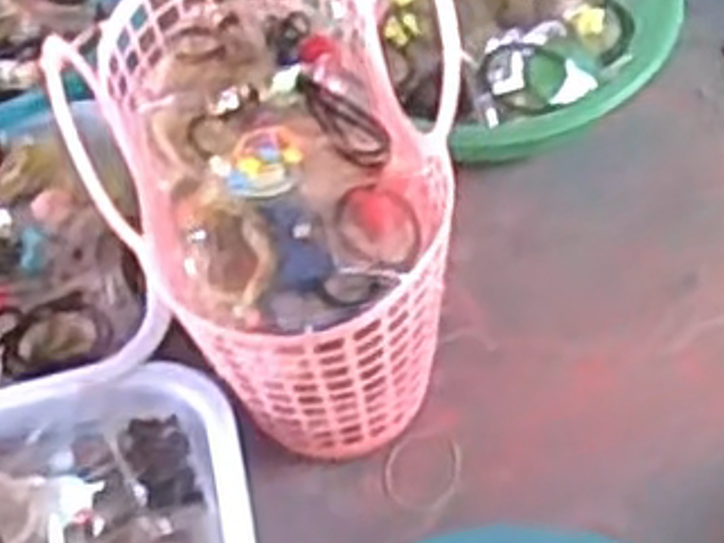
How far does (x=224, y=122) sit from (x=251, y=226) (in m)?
0.08

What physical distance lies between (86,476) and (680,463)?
30.8cm

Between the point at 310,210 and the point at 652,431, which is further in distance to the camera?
the point at 652,431

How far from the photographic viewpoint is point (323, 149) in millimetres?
731

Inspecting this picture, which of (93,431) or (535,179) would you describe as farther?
(535,179)

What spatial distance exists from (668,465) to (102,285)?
0.32 metres

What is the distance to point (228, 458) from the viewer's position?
0.72 m

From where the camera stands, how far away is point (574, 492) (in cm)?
75.9

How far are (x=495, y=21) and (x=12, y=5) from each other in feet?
1.00

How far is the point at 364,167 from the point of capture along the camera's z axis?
0.72 m

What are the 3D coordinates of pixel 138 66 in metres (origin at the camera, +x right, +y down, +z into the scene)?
(-0.123, -0.113, 0.794)

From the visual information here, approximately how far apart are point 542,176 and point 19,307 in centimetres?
31.6

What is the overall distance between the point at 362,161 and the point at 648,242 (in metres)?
0.21

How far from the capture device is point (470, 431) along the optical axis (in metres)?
0.78

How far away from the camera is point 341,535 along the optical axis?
2.514ft

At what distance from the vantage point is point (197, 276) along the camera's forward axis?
0.70 m

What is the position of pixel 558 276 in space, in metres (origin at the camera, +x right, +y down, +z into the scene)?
(0.114, 0.003, 0.831)

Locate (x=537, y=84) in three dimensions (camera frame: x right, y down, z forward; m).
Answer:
(0.105, -0.112, 0.853)

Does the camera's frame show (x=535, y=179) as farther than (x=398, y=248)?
Yes

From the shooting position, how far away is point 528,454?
0.77 metres

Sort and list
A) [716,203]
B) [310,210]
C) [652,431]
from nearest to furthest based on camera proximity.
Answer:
[310,210] < [652,431] < [716,203]

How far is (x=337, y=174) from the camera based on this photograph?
719 mm

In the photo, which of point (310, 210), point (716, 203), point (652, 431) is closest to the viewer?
point (310, 210)
